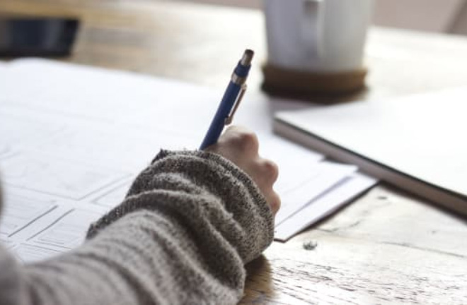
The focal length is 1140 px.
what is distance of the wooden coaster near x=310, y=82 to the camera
121.2 cm
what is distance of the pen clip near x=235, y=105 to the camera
83.8 cm
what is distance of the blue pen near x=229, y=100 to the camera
83.8 cm
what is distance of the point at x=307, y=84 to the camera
121.5 cm
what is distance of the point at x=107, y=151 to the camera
101.0 cm
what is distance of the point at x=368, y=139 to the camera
100.3 cm
